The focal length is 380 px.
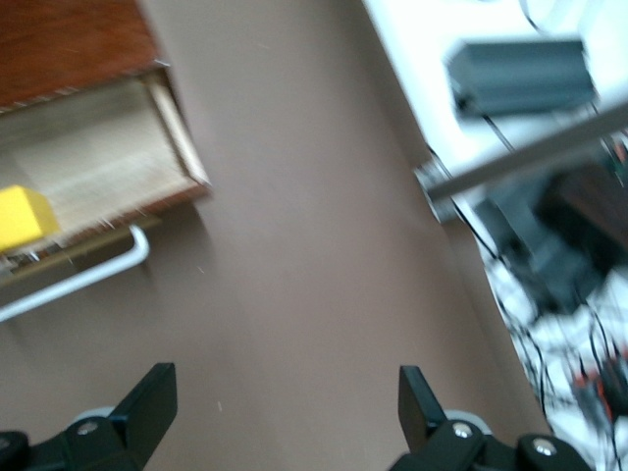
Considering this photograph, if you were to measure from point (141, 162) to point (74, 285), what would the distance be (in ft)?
0.482

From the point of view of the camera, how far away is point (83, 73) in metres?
0.332

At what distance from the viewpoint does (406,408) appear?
0.135 metres

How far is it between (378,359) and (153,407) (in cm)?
49.2

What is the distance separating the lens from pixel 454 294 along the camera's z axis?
0.619 m

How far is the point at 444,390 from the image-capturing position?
0.597 metres

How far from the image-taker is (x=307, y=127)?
595 mm

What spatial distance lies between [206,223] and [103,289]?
0.162 m

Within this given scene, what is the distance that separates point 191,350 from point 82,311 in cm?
15.1

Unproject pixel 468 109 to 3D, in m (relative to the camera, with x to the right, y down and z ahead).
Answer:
(0.220, -0.185, 0.546)

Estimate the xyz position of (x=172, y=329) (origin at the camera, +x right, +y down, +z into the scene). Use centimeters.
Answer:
(-19.8, 12.7, 52.0)

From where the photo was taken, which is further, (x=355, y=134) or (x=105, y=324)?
(x=355, y=134)

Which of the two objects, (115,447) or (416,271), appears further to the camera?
(416,271)

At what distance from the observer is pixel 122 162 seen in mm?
414

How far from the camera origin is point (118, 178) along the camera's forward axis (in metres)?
0.412

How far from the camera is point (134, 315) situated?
51.1 cm

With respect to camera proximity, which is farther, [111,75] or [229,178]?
[229,178]
